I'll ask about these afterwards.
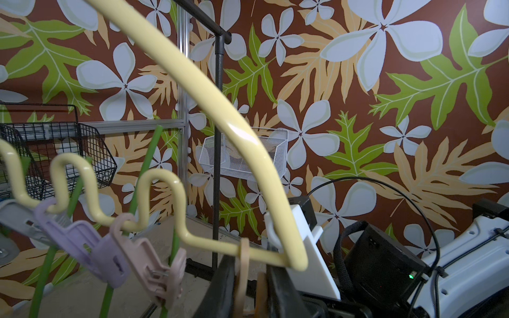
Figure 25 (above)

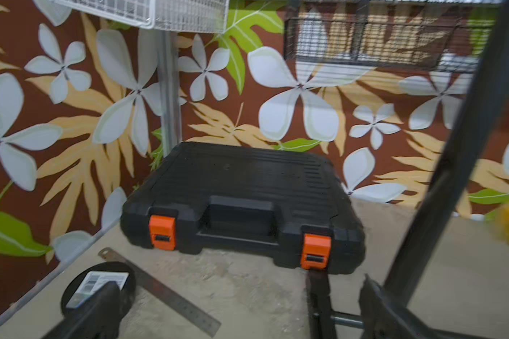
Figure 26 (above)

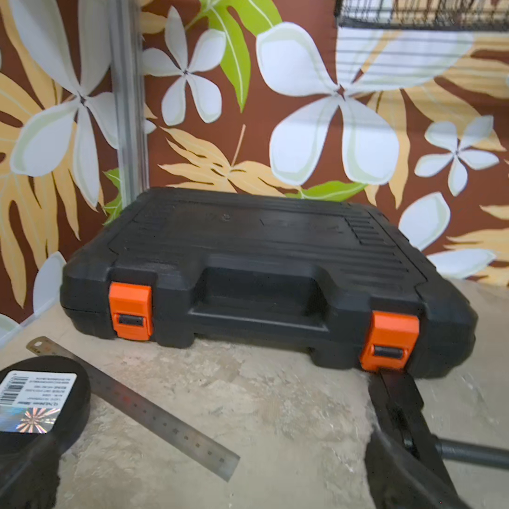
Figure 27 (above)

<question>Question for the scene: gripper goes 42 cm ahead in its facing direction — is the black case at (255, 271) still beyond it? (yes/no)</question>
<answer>No.</answer>
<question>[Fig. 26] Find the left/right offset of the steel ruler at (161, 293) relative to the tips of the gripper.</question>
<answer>Best guess: 10.9 cm to the left.</answer>
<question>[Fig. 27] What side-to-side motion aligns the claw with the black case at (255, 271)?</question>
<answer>Should be 3.7 cm to the right.</answer>
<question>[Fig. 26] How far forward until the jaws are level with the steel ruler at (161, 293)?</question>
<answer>It's 15.1 cm.</answer>
